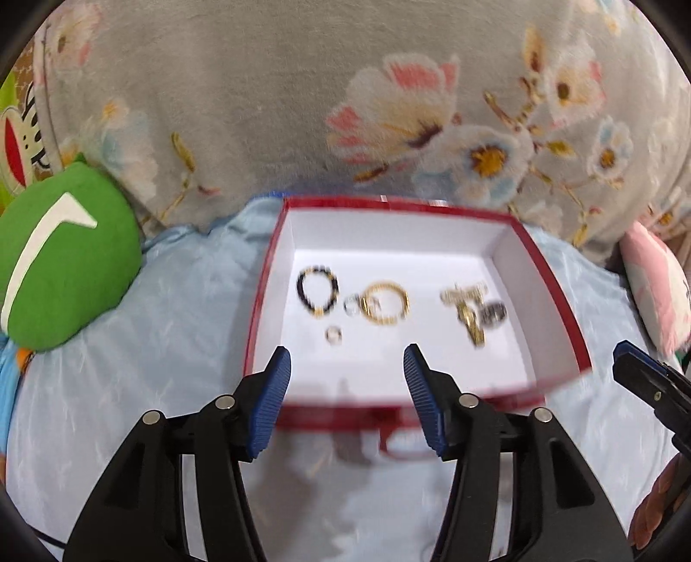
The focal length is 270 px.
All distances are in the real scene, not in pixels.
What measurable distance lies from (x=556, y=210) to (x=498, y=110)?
0.931ft

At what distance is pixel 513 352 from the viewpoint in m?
0.29

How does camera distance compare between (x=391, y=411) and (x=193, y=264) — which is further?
(x=193, y=264)

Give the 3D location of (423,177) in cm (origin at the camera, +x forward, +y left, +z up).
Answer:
(39.5, -12.7, 16.7)

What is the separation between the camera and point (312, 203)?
32.3cm

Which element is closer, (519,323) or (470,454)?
(470,454)

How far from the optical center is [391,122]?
0.31 m

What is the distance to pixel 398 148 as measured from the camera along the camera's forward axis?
35.0 cm

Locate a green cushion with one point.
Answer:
(65, 260)

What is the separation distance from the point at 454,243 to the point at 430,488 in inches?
12.65

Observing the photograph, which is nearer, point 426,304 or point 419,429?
point 419,429

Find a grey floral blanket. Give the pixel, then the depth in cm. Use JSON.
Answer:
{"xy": [259, 108], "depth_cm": 28.4}

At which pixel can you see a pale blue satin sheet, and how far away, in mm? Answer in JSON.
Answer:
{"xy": [173, 303], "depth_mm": 304}

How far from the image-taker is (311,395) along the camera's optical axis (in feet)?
0.81

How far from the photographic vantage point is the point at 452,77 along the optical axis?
9.86 inches

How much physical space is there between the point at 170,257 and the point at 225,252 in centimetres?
10.8

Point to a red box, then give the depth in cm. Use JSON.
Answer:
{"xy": [557, 294], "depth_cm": 24.0}

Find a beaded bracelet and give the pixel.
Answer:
[318,291]

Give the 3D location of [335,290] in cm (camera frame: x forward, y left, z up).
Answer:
(33.2, 1.2, -1.2)

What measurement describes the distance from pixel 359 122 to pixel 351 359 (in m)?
0.30

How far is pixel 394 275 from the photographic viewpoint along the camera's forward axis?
358 mm

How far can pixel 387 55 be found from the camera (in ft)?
0.76
